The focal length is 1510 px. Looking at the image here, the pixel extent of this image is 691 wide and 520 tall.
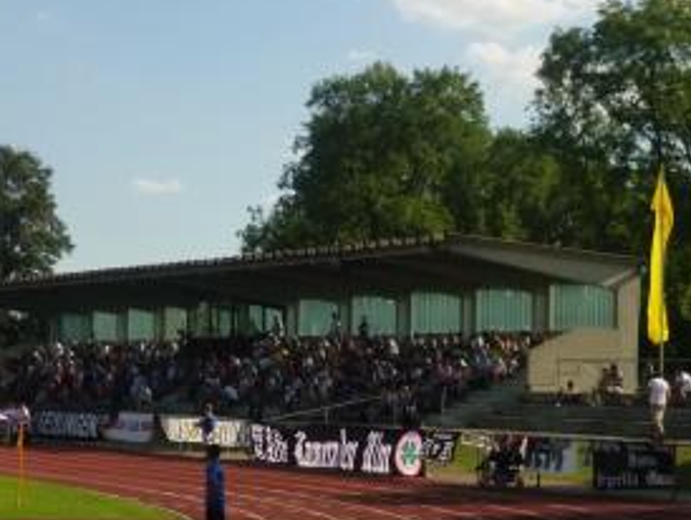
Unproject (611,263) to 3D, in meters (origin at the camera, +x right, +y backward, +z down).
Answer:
(8.19, -46.30, 0.12)

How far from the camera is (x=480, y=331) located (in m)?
49.4

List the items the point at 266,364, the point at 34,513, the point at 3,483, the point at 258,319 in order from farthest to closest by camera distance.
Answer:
the point at 258,319
the point at 266,364
the point at 3,483
the point at 34,513

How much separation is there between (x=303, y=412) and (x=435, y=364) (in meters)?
4.03

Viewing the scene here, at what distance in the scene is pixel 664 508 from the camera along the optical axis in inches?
1103

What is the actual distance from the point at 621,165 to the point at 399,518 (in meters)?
41.8

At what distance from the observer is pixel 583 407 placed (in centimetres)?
3958

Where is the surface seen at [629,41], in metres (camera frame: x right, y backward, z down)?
(11.99, -63.85, -9.21)

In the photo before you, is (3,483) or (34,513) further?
(3,483)

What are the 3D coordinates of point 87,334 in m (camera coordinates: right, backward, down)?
(-11.59, -67.76, 3.35)

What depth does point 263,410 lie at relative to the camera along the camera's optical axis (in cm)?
4552

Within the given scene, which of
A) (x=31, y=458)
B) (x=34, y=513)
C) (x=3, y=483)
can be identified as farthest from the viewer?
(x=31, y=458)

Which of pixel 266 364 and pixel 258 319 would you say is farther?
pixel 258 319

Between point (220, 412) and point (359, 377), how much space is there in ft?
19.3

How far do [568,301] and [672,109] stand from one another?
19.0 metres

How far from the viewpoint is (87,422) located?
47.3 m

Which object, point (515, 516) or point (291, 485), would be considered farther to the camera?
point (291, 485)

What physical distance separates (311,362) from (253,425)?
6.98m

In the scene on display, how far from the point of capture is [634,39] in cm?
6363

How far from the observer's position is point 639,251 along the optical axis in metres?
67.8

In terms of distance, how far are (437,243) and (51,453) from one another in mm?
12624

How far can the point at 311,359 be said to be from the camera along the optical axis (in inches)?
1841

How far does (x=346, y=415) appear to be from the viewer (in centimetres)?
4279
